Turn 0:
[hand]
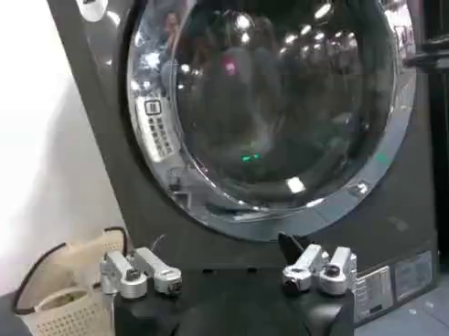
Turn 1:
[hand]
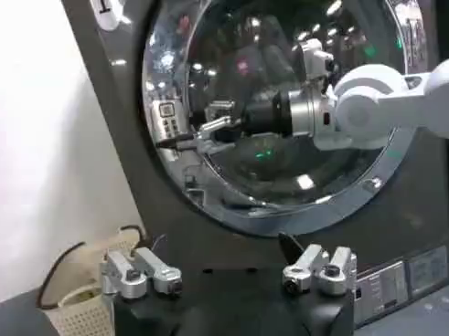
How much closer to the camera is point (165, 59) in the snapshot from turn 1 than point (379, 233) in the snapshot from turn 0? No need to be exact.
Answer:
0.19 metres
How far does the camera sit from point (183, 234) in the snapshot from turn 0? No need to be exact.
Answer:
0.55 metres
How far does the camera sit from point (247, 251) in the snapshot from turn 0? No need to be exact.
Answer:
0.59 metres
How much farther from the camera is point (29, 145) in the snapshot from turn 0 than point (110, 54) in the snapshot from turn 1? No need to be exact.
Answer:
0.61 metres
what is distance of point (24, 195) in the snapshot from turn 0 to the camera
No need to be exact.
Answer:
1.10 metres
